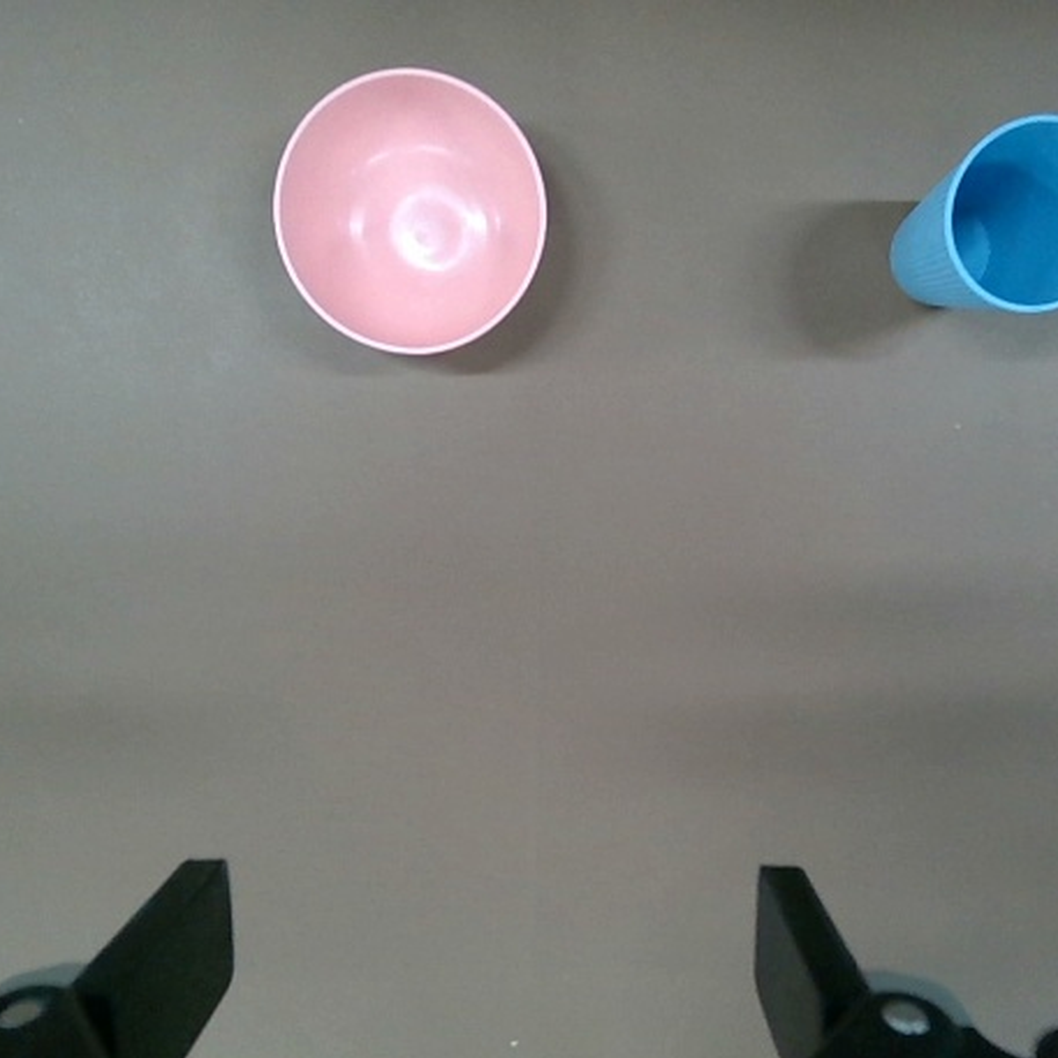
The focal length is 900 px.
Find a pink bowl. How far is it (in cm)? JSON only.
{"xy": [410, 209], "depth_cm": 48.0}
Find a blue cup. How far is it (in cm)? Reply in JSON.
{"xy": [1019, 221], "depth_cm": 46.0}
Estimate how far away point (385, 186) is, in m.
0.47
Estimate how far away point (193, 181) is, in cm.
49.0
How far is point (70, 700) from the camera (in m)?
0.54
